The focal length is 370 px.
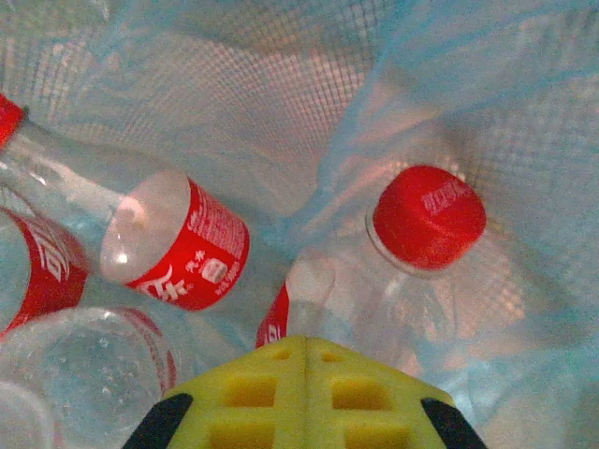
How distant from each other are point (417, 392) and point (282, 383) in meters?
0.02

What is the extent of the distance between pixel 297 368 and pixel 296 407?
13mm

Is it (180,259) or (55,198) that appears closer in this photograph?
(55,198)

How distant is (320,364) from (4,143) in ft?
0.41

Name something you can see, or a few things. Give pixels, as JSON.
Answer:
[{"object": "red cap", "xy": [429, 217]}, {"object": "light-blue bag", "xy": [281, 84]}]

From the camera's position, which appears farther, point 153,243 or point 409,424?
point 153,243

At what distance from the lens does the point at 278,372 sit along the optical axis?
0.233ft

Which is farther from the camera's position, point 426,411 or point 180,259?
point 180,259

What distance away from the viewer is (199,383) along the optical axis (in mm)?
67

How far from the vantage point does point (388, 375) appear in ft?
0.23

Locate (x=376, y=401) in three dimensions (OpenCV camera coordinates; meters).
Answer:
(0.015, 0.035, 0.070)

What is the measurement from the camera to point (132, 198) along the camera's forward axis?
146 mm

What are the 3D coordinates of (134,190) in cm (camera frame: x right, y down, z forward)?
(-6.7, -1.4, 14.7)

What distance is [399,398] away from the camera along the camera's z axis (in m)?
0.06

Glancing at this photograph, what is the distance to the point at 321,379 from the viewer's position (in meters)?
0.07

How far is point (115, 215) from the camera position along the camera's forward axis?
0.14m

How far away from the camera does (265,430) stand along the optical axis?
2.23 inches

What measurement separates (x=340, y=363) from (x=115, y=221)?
4.32 inches
